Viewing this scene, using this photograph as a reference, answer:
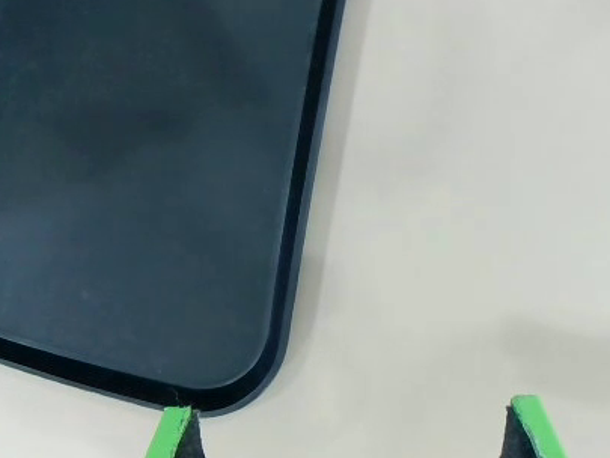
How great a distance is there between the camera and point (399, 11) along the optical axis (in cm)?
28.9

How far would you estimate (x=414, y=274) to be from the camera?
302 mm

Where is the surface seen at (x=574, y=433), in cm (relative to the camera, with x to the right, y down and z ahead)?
(16.8, 12.7, 29.7)

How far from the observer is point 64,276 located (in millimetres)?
328

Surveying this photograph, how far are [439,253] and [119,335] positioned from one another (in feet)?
0.658

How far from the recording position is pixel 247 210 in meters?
0.308

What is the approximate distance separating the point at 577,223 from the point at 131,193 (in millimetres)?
262

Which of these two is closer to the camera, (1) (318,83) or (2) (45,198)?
(1) (318,83)

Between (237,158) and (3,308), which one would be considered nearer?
(237,158)

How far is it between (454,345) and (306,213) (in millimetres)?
114

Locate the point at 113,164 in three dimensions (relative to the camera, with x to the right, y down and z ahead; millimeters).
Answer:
(-116, -40, 317)

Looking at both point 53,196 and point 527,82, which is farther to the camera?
point 53,196

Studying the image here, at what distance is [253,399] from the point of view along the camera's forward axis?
0.321m

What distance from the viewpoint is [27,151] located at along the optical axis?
1.066 feet

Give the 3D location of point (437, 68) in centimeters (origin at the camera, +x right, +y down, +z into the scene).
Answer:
(7.2, -9.0, 29.0)

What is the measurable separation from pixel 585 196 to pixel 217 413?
9.85 inches

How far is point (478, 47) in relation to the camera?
0.936ft

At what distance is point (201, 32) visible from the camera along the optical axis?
30.3cm

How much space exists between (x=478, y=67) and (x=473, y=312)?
14.0 cm

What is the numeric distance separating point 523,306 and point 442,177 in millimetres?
89

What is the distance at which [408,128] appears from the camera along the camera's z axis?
295 millimetres
